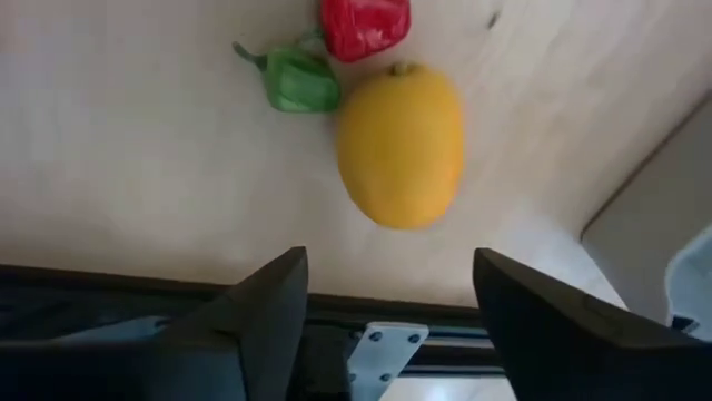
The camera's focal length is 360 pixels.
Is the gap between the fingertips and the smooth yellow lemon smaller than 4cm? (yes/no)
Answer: no
